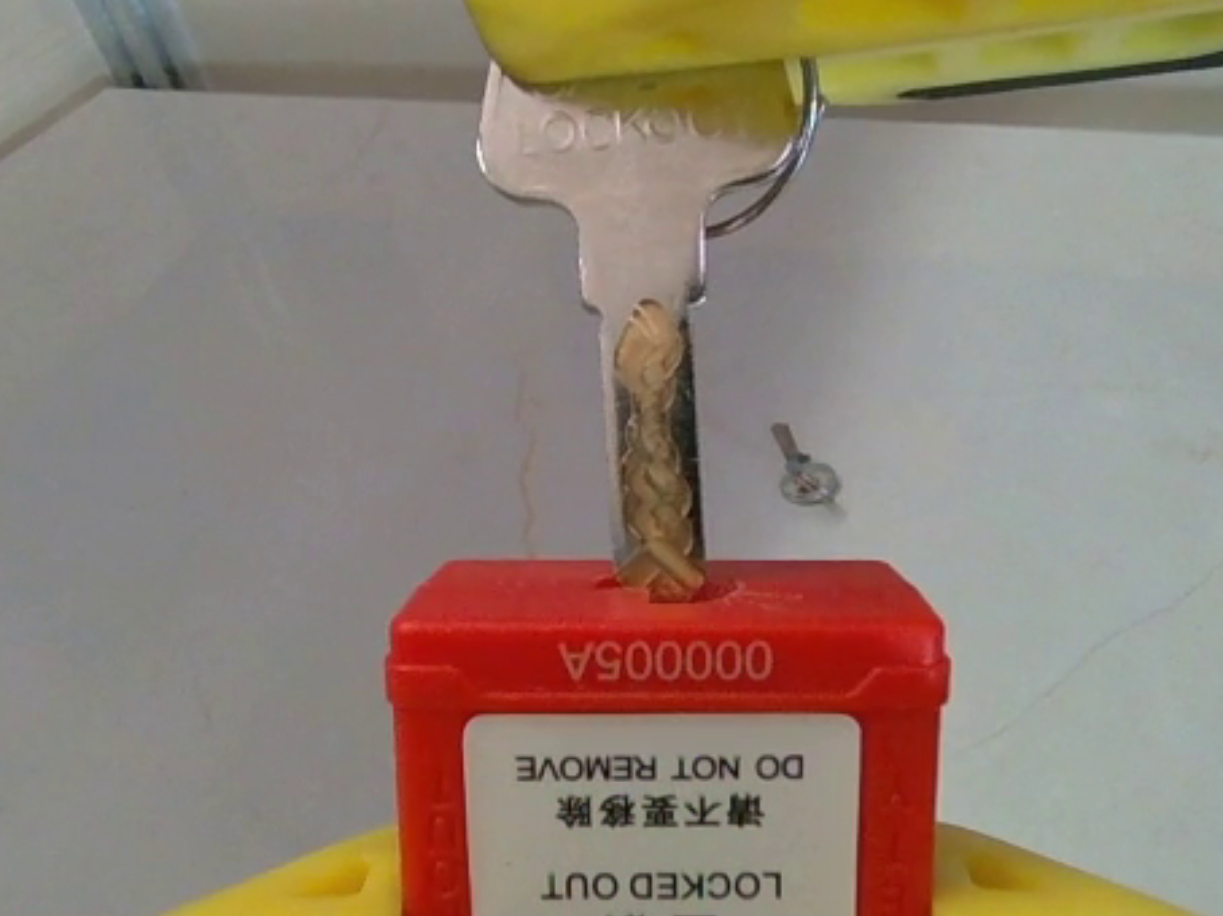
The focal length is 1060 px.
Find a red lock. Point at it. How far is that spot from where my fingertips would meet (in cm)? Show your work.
Where the fingertips would meet: pixel (671, 888), depth: about 9.4 cm
Red lock: pixel (666, 804), depth: about 7.2 cm
Forward = object depth - fingertip depth = 7.2 - 9.4 = -2.2 cm
Right of the fingertips: about -0.1 cm
Down from the fingertips: about -1.4 cm
Total distance = sqrt(forward^2 + right^2 + down^2) = sqrt((-2.2)^2 + (-0.1)^2 + (-1.4)^2) = 2.6 cm
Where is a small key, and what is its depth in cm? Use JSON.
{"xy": [637, 157], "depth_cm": 7.9}
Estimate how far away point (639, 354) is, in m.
0.080
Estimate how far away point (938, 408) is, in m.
0.320
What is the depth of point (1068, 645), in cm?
25.5
